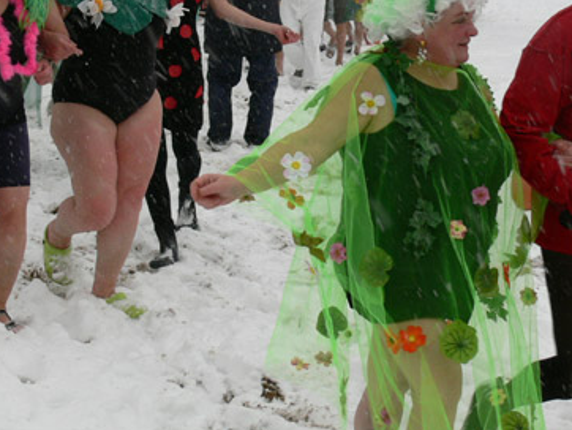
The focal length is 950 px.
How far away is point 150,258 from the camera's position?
587cm

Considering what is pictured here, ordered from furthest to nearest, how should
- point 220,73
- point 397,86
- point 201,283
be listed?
1. point 220,73
2. point 201,283
3. point 397,86

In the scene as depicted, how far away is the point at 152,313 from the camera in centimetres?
504

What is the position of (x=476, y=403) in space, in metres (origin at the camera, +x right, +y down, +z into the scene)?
(0.68, 0.67, 3.42)

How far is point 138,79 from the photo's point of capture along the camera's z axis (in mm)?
4628

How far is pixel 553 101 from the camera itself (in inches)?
125

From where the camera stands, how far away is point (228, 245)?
6272 mm

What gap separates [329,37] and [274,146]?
13.3 meters

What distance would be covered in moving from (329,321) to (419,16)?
3.45ft

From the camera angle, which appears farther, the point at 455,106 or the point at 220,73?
the point at 220,73

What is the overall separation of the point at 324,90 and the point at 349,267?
22.7 inches

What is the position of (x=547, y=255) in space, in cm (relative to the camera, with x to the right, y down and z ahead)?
(93, 14, 338)

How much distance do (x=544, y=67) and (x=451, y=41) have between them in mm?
382

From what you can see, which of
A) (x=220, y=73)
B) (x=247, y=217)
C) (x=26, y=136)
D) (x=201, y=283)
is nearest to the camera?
(x=26, y=136)

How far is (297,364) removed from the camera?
334cm

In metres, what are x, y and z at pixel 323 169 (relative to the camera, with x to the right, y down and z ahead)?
(0.12, -0.15, 3.18)

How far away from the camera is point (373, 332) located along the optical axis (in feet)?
10.2

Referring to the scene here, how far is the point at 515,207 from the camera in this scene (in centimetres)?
335

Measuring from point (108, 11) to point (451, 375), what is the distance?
2483 millimetres

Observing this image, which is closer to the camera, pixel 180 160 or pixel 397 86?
pixel 397 86

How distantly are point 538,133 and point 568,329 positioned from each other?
71 cm

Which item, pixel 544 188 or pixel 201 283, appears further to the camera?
pixel 201 283

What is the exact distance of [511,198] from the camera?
3.33 metres
